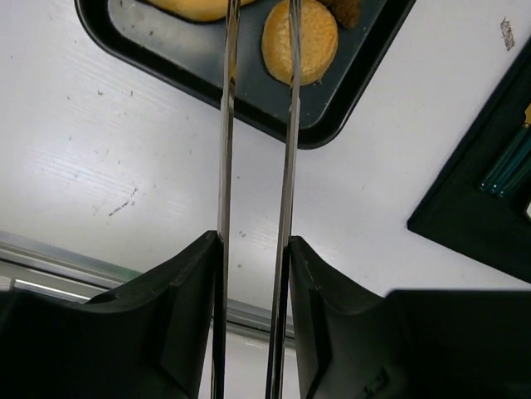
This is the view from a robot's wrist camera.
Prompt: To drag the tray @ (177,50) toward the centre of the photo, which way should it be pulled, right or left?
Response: right

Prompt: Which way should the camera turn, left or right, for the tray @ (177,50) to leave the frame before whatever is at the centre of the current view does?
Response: right

